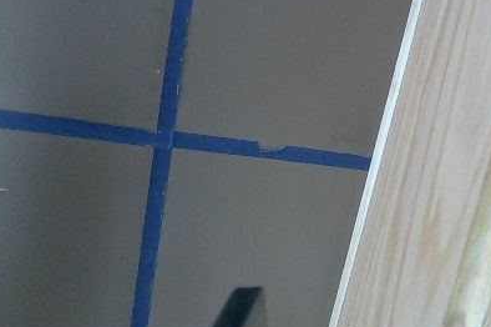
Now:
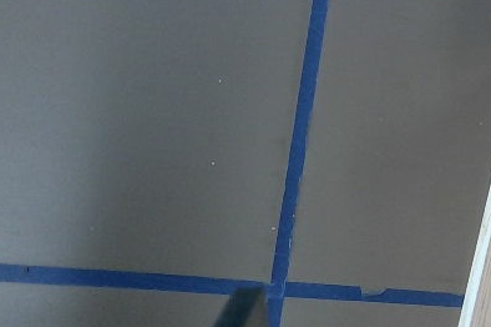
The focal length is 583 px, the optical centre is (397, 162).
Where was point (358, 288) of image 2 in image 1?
[255, 144]
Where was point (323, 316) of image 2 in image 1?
[216, 171]
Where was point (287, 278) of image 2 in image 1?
[175, 128]
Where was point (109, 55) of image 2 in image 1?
out of view
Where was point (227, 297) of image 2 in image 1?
[107, 144]
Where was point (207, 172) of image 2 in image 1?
[79, 3]
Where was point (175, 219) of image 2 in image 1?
[42, 52]
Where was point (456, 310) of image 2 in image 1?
[361, 173]
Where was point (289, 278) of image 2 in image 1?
[178, 128]
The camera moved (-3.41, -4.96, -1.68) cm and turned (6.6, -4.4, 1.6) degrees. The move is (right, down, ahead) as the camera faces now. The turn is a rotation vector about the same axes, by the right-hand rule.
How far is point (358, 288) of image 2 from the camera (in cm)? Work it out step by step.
Same point in image 1: (255, 144)
Lens distortion: small
Without the rotation = (255, 144) rotated by (-6.6, 4.4, -1.6) degrees = (302, 214)
Shift in y = 214 − 288 = -74 px
Pixels from centre = 214 − 162 = 52 px
Depth = (focal length × move down − pixels from centre × move ahead) / shift = (583 × (-4.96) − 52 × (-1.68)) / (-74) = (-2891.68 − (-87.36)) / (-74) = -2804.32 / (-74) = 37.9 cm
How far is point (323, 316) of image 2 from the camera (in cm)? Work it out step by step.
Same point in image 1: (216, 171)
Lens distortion: small
Without the rotation = (216, 171) rotated by (-6.6, 4.4, -1.6) degrees = (264, 242)
Shift in y = 242 − 316 = -74 px
Pixels from centre = 242 − 162 = 80 px
Depth = (focal length × move down − pixels from centre × move ahead) / shift = (583 × (-4.96) − 80 × (-1.68)) / (-74) = (-2891.68 − (-134.4)) / (-74) = -2757.28 / (-74) = 37.3 cm
